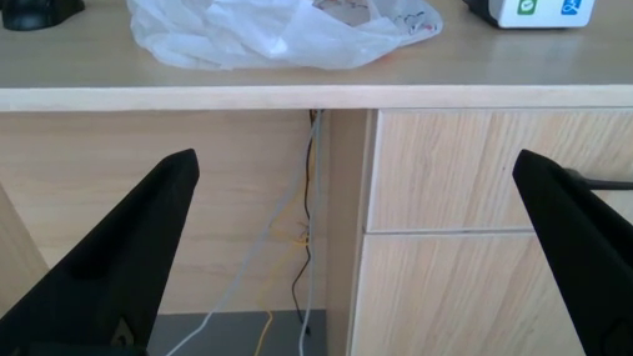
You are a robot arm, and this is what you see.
(1) Seen from the camera, which is farther off, pixel (546, 88) or pixel (150, 217)? Answer in JSON.
Solution: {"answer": "pixel (546, 88)"}
(2) As seen in the photo, which lies farther from the camera: pixel (162, 206) or pixel (106, 163)? Answer in JSON.
Solution: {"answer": "pixel (106, 163)"}
(3) Does pixel (245, 275) lie farther from the camera than pixel (481, 159)? Answer in JSON.
Solution: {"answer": true}
(4) how far apart pixel (481, 159) and pixel (106, 163)
(Unit: metres) Answer in JSON.
Solution: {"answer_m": 0.795}
(5) how far away is pixel (150, 217) from pixel (627, 336)
(Unit: metres) Answer in JSON.
Solution: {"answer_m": 0.103}
(6) Quick check: how far is pixel (162, 206) from pixel (546, 88) (metres)? Answer in JSON.
Solution: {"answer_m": 0.332}
(7) What is the depth value of pixel (627, 336) (metres)? Answer in JSON.
Solution: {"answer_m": 0.076}
